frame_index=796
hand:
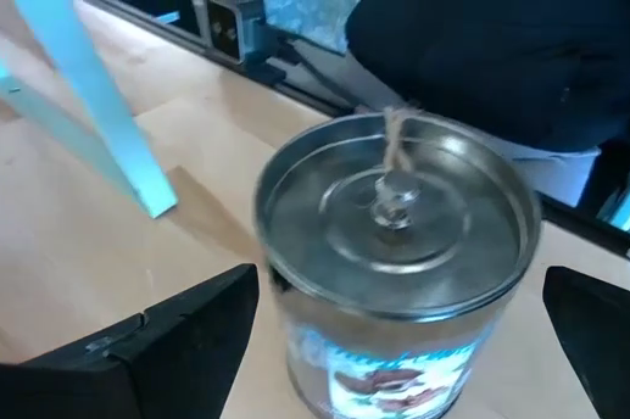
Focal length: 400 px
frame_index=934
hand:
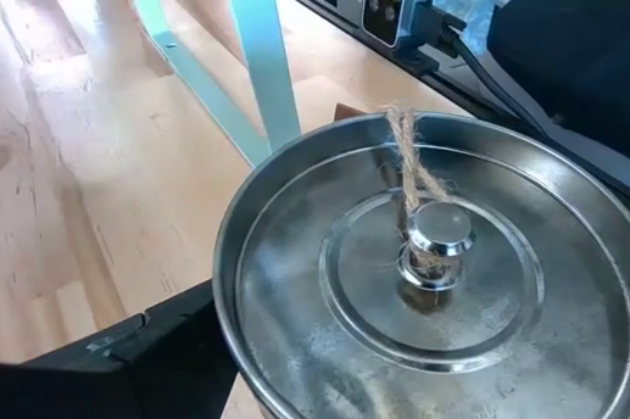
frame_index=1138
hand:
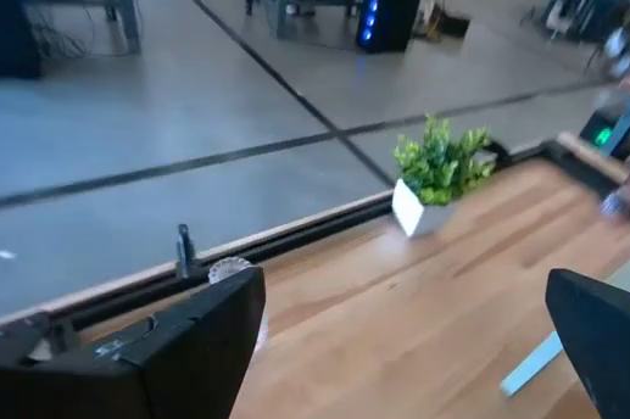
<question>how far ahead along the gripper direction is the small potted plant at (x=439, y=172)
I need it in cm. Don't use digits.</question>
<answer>Thirty-nine centimetres</answer>
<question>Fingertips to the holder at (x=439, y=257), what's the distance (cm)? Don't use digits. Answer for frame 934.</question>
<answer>Three centimetres</answer>
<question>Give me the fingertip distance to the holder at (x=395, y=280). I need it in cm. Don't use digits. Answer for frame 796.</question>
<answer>Two centimetres</answer>
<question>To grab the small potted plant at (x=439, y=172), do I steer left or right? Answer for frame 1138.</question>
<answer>Right</answer>
